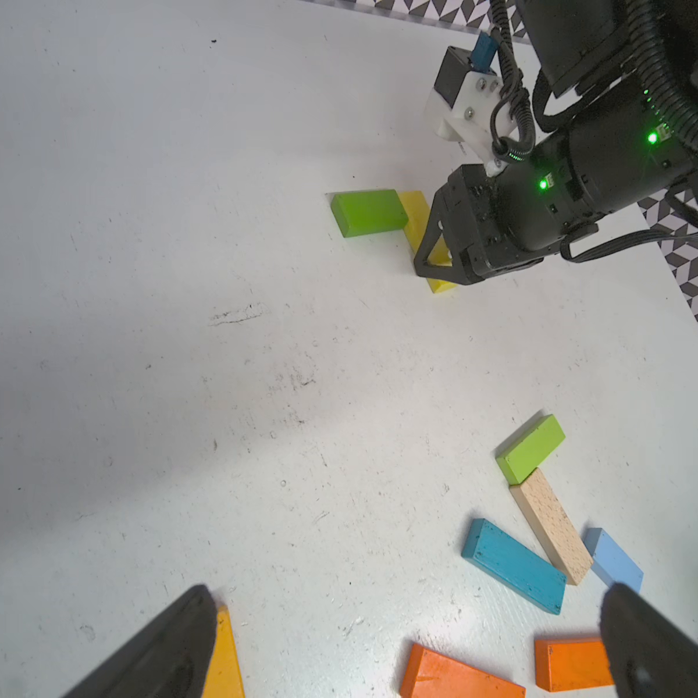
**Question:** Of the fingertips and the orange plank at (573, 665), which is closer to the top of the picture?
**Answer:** the fingertips

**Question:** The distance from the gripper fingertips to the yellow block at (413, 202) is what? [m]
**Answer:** 0.329m

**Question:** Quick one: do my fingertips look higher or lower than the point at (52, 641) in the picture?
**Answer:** higher

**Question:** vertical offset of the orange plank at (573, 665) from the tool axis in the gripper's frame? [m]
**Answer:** down 0.231m

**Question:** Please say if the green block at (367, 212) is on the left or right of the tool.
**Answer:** left

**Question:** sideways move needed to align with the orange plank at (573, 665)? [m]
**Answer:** right 0.139m

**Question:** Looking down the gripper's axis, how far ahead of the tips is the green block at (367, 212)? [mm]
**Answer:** 287mm

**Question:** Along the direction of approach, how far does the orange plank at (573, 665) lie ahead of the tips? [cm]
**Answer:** 10.8cm

